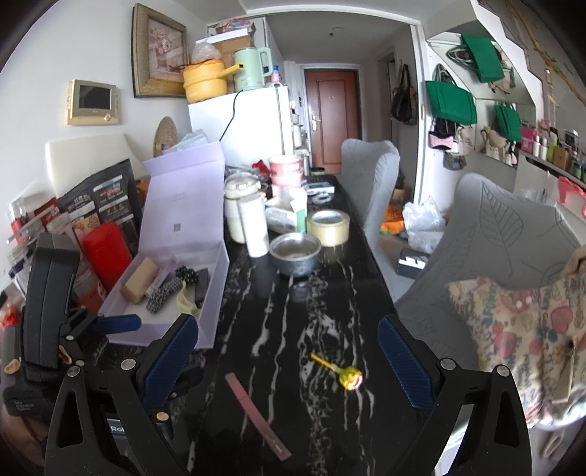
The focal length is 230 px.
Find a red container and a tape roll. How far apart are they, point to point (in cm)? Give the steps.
Red container: at (106, 250), depth: about 35.3 cm
Tape roll: at (328, 225), depth: about 48.4 cm
Offset across the image: about 46.3 cm
Depth offset = 48.4 - 35.3 = 13.1 cm
Distance = sqrt(offset across the image^2 + depth offset^2) = sqrt(46.3^2 + 13.1^2) = 48.1 cm
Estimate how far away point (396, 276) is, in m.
1.45
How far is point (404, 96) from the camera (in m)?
1.52
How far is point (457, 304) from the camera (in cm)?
26.3
